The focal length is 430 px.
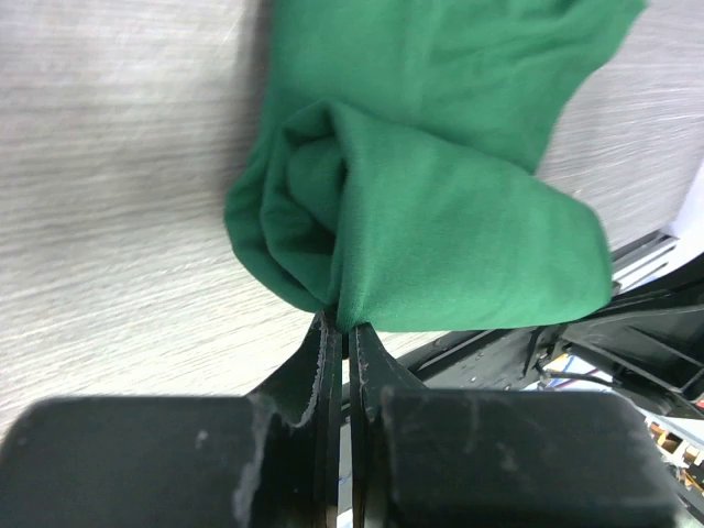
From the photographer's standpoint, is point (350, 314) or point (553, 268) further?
point (553, 268)

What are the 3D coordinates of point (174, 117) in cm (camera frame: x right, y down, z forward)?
(-6.5, -5.4, 15.5)

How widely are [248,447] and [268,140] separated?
6.25 inches

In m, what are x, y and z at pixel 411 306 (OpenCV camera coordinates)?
(0.021, 0.014, 0.156)

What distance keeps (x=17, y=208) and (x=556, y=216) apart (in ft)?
0.799

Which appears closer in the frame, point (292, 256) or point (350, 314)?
point (350, 314)

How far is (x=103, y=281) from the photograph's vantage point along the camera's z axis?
0.541 feet

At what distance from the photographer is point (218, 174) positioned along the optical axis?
175 mm

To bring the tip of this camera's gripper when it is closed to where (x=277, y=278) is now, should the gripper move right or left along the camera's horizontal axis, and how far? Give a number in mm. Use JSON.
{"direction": "left", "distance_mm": 27}

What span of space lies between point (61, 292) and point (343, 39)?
15.0cm

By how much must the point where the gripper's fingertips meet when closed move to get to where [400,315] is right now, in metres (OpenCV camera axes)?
(0.020, -0.001, 0.004)

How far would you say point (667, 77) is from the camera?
15.82 inches

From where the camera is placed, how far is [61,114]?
0.441ft

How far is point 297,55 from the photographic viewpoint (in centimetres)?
17.1

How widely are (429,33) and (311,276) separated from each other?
136 mm

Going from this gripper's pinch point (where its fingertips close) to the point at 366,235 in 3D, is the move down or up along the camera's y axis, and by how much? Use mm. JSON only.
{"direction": "up", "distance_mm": 28}

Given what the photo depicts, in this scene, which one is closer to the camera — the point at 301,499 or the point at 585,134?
the point at 301,499

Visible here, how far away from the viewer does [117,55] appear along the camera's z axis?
0.449 ft

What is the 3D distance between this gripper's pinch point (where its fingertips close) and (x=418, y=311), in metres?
0.029

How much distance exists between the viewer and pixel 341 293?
138 mm

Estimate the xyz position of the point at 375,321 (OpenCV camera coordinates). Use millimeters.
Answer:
(8, 19, 145)

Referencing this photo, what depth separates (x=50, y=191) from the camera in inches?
5.58

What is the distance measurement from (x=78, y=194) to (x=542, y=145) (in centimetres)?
27.9

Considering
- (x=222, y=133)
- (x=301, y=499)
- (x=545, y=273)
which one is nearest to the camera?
(x=301, y=499)

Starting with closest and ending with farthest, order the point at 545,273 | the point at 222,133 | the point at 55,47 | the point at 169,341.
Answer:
the point at 55,47 < the point at 222,133 < the point at 169,341 < the point at 545,273

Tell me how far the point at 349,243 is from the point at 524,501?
0.116 meters

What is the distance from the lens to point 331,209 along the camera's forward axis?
0.520 ft
